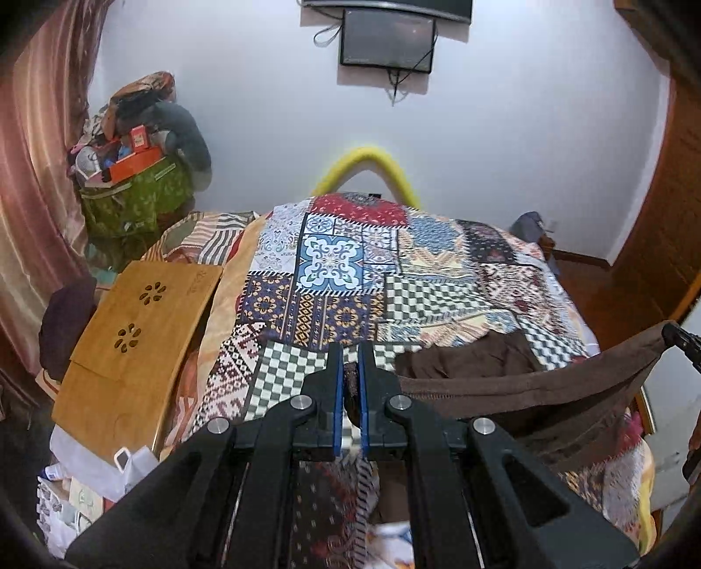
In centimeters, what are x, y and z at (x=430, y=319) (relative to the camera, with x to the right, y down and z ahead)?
(14.1, 6.8, 46.0)

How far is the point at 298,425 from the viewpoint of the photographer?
0.228 ft

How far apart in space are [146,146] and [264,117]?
59.9 cm

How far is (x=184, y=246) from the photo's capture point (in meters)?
0.68

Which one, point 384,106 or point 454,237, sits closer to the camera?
point 454,237

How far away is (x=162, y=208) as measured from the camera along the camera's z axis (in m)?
1.04

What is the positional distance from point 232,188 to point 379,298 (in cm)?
123.9

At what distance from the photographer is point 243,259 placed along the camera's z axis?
563mm

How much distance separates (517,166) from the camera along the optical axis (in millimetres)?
1182

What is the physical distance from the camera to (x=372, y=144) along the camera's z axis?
1185 millimetres

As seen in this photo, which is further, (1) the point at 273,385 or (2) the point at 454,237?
(2) the point at 454,237

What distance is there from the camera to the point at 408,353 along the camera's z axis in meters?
0.38

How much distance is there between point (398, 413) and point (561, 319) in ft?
2.06

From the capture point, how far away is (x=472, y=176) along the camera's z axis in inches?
49.62

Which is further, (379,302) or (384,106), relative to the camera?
(384,106)

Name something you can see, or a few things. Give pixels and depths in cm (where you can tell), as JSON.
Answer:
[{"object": "brown garment", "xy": [517, 385]}, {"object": "yellow curved headboard", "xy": [365, 155], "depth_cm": 119.8}, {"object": "patchwork bedspread", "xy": [351, 272], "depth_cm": 53.7}, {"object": "wooden lap tray", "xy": [136, 346], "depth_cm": 40.6}]

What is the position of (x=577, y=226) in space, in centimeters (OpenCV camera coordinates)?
(160.5, -39.1, 137.7)

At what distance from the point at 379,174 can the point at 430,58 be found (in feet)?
2.15
